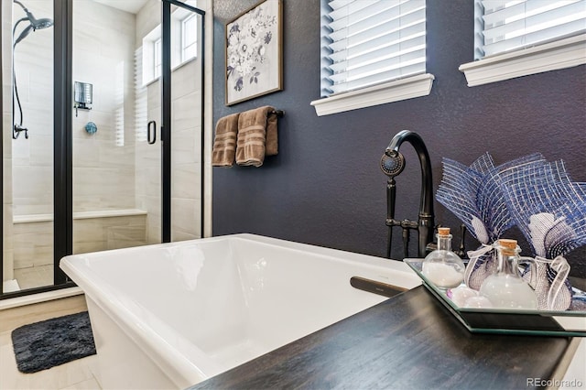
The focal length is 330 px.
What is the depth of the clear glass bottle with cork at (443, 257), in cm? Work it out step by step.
Edges: (443, 227), (443, 290)
True size: about 15.1 cm
Apparent size = 290 - 227 = 63 px
Depth = focal length * true size / apparent size = 330 * 15.1 / 63 = 79.1 cm
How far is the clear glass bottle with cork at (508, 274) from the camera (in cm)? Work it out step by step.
Edges: (508, 239), (508, 308)
True size: about 12.9 cm
Apparent size = 308 - 239 = 69 px
Depth = focal length * true size / apparent size = 330 * 12.9 / 69 = 61.7 cm
